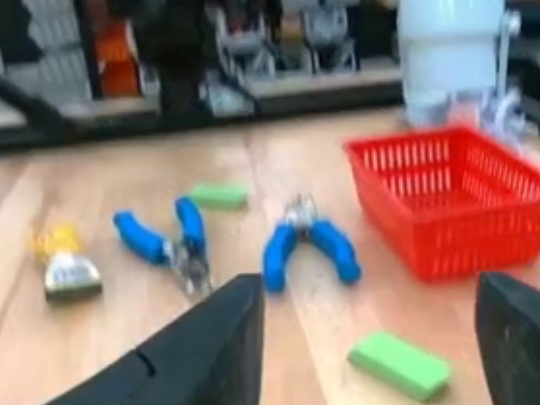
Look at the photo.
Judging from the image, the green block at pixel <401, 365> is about 2 inches long.
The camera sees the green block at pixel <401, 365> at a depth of 13 inches.
